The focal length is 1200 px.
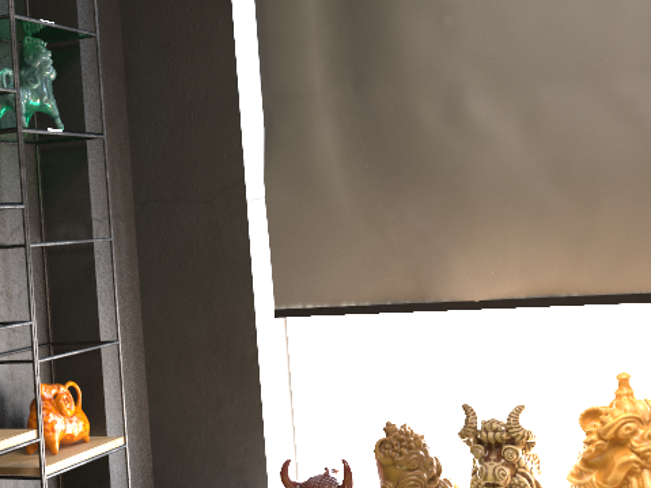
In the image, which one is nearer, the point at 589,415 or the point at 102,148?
the point at 589,415

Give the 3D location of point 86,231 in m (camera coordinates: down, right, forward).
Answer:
(-0.04, -0.80, 3.96)

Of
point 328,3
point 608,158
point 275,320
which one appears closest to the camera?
point 608,158

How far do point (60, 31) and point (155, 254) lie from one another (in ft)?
2.87

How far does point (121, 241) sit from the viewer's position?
413 centimetres

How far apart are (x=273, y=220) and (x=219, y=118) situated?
0.40 m

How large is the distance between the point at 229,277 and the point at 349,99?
2.41 feet

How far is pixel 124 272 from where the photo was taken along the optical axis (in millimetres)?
4131

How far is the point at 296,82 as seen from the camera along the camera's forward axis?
13.1 ft

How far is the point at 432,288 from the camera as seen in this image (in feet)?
12.7

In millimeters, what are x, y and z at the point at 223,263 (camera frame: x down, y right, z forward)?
(65, -351, 4122)

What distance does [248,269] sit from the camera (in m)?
4.09

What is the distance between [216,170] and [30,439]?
1177 mm

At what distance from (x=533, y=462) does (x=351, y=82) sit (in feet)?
4.56

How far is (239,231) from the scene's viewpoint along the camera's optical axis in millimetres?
4094

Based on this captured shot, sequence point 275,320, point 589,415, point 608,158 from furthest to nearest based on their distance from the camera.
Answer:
point 275,320, point 608,158, point 589,415

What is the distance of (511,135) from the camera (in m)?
3.76

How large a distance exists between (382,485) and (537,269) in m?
0.91

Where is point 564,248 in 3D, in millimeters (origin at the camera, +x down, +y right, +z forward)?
(10, 723, 3740)

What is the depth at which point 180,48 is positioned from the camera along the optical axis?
4141mm

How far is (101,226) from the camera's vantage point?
4.00m

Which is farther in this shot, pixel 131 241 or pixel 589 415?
pixel 131 241

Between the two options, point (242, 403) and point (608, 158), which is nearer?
point (608, 158)
